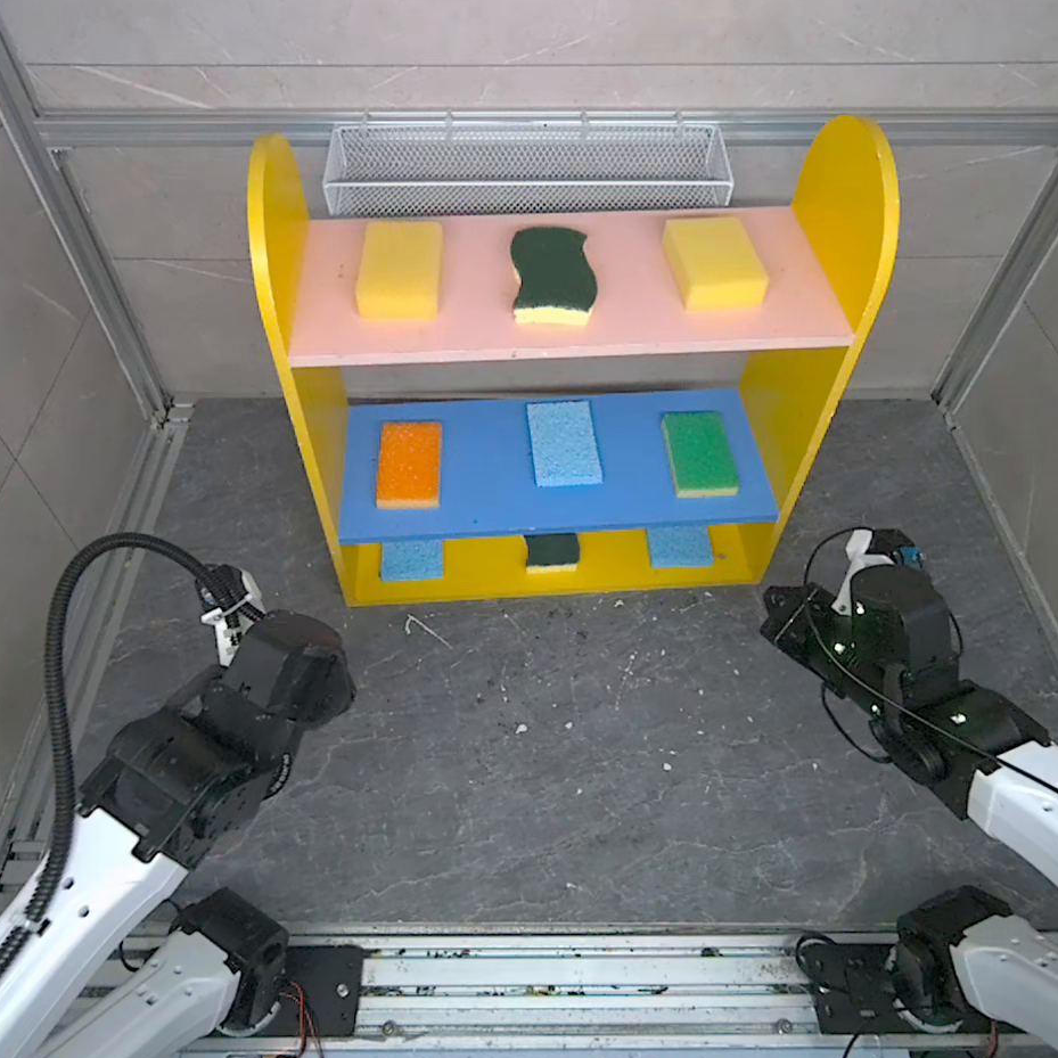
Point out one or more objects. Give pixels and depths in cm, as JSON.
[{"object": "orange sponge", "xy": [409, 454], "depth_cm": 95.6}, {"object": "yellow shelf with coloured boards", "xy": [587, 402], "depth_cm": 100.6}]
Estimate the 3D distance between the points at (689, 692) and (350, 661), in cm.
39.1
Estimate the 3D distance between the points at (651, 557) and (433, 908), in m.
0.457
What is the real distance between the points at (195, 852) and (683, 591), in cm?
67.4
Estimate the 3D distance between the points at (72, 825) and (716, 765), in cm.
63.7
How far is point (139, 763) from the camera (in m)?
0.488
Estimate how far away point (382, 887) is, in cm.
81.1
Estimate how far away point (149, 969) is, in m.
0.604
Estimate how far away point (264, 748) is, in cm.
55.0
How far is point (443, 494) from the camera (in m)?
0.936
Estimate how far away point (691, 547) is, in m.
1.033
